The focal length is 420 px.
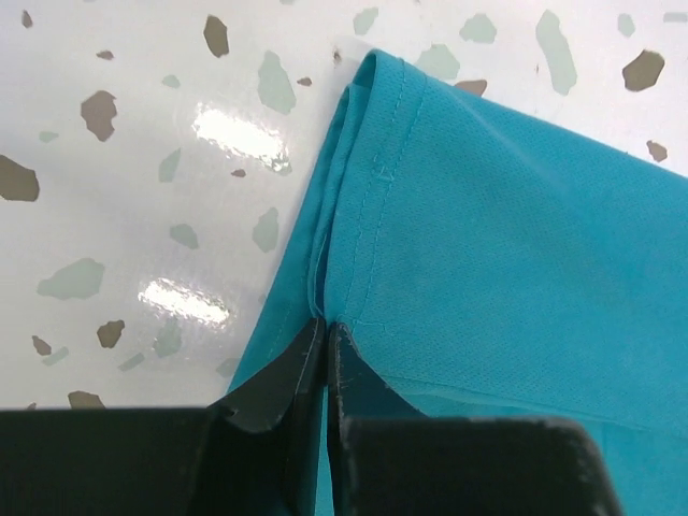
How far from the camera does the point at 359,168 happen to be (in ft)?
0.503

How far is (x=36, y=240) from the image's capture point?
0.152 metres

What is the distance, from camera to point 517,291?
0.169 metres

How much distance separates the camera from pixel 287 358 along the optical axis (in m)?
0.105

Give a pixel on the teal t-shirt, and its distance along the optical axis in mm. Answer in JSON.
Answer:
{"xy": [505, 215], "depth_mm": 162}

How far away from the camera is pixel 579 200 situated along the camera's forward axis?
0.546 feet

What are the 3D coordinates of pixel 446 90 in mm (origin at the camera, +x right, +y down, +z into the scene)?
(35, -62, 151)

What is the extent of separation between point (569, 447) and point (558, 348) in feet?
0.517

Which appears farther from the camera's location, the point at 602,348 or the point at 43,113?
the point at 602,348

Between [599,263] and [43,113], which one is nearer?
[43,113]

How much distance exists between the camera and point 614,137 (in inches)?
6.76

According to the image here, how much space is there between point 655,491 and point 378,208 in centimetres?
18.7

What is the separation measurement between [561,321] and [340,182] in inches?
4.24

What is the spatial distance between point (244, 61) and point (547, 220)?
13.0cm

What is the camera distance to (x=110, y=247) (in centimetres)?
15.5

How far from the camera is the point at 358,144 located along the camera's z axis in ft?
0.495

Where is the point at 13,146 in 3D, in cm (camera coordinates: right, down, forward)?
(-11.9, -4.1, 14.7)
